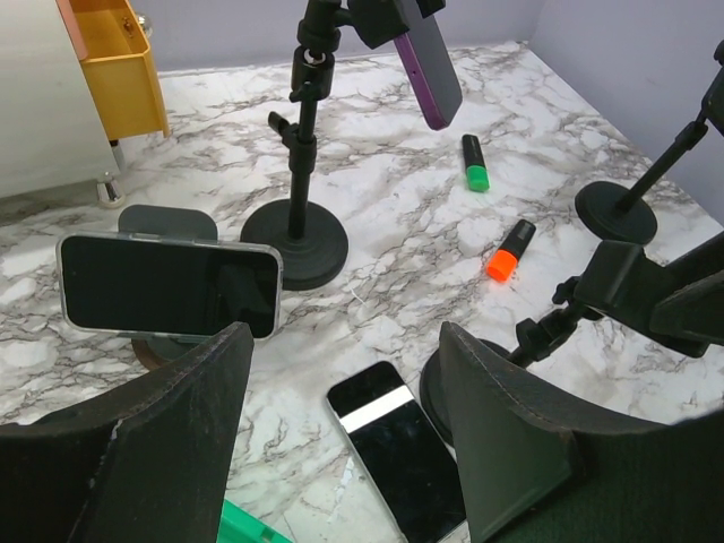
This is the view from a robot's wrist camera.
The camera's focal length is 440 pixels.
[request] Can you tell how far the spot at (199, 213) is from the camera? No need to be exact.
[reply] 31 cm
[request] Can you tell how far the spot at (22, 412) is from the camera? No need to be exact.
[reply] 34 cm
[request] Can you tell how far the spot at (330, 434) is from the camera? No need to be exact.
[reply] 37 cm
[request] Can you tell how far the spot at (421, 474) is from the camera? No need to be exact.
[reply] 36 cm
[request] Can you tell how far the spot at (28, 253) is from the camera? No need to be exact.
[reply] 41 cm
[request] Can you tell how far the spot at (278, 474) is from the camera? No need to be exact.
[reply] 35 cm
